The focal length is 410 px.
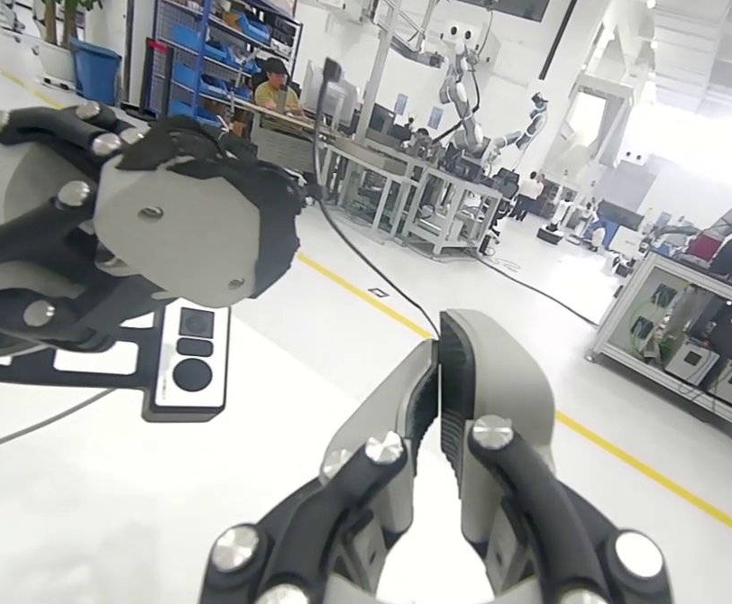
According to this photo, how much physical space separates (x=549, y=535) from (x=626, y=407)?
286.3cm

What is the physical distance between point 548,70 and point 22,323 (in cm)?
668.7

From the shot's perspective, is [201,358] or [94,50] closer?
[201,358]

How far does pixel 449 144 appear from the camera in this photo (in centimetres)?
412.9

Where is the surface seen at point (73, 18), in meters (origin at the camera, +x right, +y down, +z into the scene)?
(-2.756, -2.721, 4.779)

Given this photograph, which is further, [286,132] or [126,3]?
[126,3]

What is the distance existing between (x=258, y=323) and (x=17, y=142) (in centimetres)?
195.1

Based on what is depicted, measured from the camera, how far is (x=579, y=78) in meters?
5.250

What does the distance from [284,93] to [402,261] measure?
6.585 ft

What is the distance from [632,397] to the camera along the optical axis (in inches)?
96.66

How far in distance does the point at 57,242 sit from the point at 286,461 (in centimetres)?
36.4

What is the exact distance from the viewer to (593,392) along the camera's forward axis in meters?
2.369

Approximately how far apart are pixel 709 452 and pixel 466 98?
3.287m

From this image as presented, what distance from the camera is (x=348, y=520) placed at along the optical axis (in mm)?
71

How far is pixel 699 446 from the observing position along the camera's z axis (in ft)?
6.785

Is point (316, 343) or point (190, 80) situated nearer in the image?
point (316, 343)

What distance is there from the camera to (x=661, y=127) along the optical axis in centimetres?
538.9

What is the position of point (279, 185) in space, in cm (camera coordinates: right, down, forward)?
(-2.6, -3.6, 13.9)

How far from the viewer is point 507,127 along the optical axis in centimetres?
493.2

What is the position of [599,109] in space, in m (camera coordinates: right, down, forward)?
(3.216, -2.616, 5.234)

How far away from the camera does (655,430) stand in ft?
6.915

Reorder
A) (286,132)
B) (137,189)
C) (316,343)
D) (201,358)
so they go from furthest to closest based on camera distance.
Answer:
(286,132), (316,343), (201,358), (137,189)

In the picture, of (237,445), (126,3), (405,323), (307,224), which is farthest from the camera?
(126,3)
